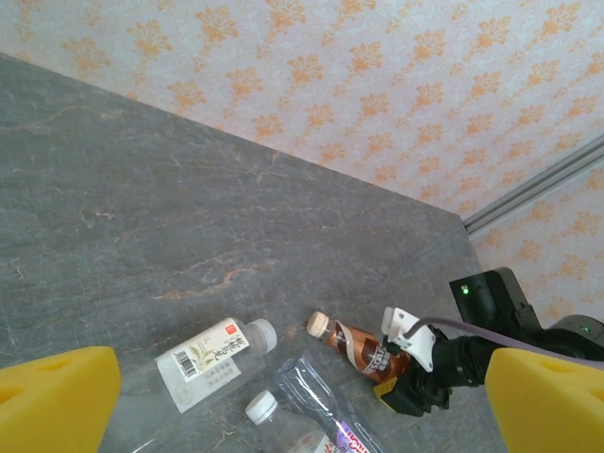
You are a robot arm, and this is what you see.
Would tapping the white label located at (195, 356) from the right move it closer to the middle of the image?
No.

Turned a quarter turn counterclockwise, would the brown bottle located at (357, 344) sit above the white label located at (195, 356) in the picture?
Yes.

